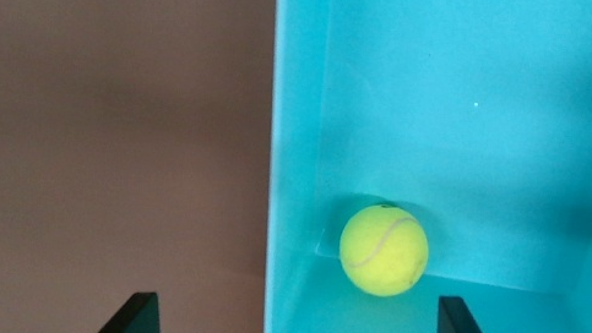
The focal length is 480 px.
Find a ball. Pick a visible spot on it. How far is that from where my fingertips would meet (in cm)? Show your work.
Where the fingertips would meet: at (302, 306), depth: about 16.4 cm
Ball: at (383, 250), depth: about 32.8 cm
Ahead = object depth - fingertip depth = 32.8 - 16.4 = 16.4 cm
Right of the fingertips: about 4.5 cm
Down from the fingertips: about 2.1 cm
Total distance = sqrt(ahead^2 + right^2 + down^2) = sqrt(16.4^2 + 4.5^2 + 2.1^2) = 17.1 cm
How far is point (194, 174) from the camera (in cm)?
39.3
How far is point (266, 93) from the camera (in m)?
0.36
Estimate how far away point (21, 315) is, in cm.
48.8
